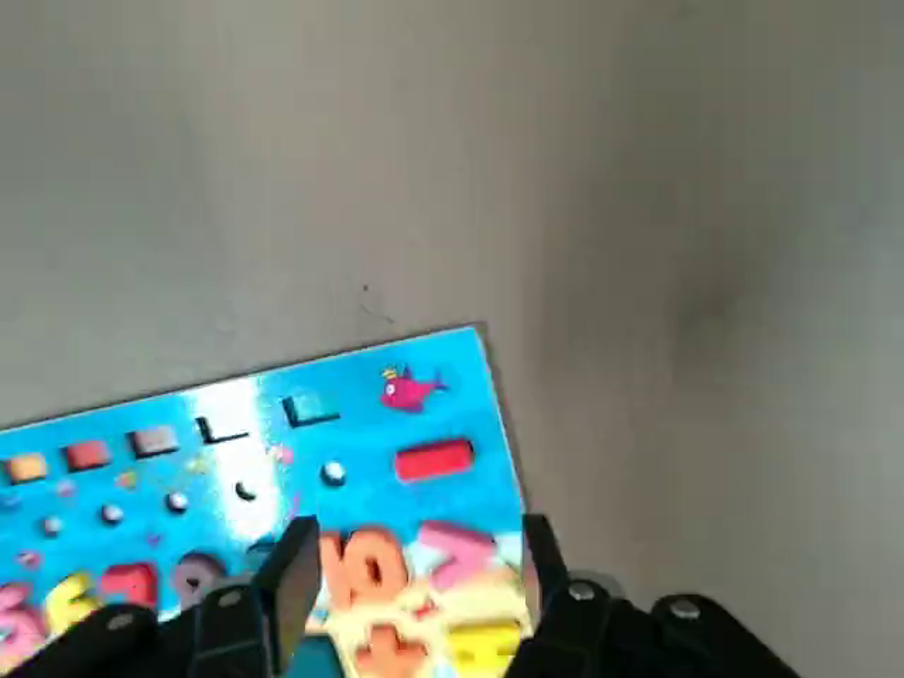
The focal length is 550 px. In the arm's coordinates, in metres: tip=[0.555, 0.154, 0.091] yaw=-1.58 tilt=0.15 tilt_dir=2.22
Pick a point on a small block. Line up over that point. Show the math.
Small block: pixel (425, 462)
Where the gripper would land: (458, 425)
Offset right in the picture ≈ -0.014 m
Offset up in the picture ≈ -0.017 m
Picture right, in the arm's axes = (cos(yaw), sin(yaw)) = (cos(-1.58), sin(-1.58)) = (-0.009, -1.000)
Picture up, in the arm's axes = (-sin(yaw), cos(yaw)) = (1.000, -0.009)
Move = offset right * picture right + offset up * picture up = -0.014 * (-0.009, -1.000) + (-0.017) * (1.000, -0.009) = (-0.017, 0.014) m
Target = tip + move = (0.555, 0.154) + (-0.017, 0.014) = (0.538, 0.168) m
Distance to move = sqrt((-0.017)^2 + 0.014^2) = 0.022 m
Lined up before moving (within 0.02 m)? 0.022 >= 0.02, so no
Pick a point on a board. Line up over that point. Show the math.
Board: pixel (149, 500)
Where the gripper would land: (458, 425)
Offset right in the picture ≈ -0.152 m
Offset up in the picture ≈ -0.044 m
Picture right, in the arm's axes = (cos(yaw), sin(yaw)) = (cos(-1.58), sin(-1.58)) = (-0.009, -1.000)
Picture up, in the arm's axes = (-sin(yaw), cos(yaw)) = (1.000, -0.009)
Move = offset right * picture right + offset up * picture up = -0.152 * (-0.009, -1.000) + (-0.044) * (1.000, -0.009) = (-0.043, 0.152) m
Target = tip + move = (0.555, 0.154) + (-0.043, 0.152) = (0.512, 0.306) m
Distance to move = sqrt((-0.043)^2 + 0.152^2) = 0.158 m
Lined up before moving (within 0.02 m)? 0.158 >= 0.02, so no
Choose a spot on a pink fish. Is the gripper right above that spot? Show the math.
Pink fish: pixel (406, 394)
Where the gripper would land: (458, 425)
Offset right in the picture ≈ -0.022 m
Offset up in the picture ≈ 0.013 m
Picture right, in the arm's axes = (cos(yaw), sin(yaw)) = (cos(-1.58), sin(-1.58)) = (-0.009, -1.000)
Picture up, in the arm's axes = (-sin(yaw), cos(yaw)) = (1.000, -0.009)
Move = offset right * picture right + offset up * picture up = -0.022 * (-0.009, -1.000) + 0.013 * (1.000, -0.009) = (0.013, 0.022) m
Target = tip + move = (0.555, 0.154) + (0.013, 0.022) = (0.568, 0.176) m
Distance to move = sqrt(0.013^2 + 0.022^2) = 0.026 m
Lined up (within 0.02 m)? 0.026 >= 0.02, so no
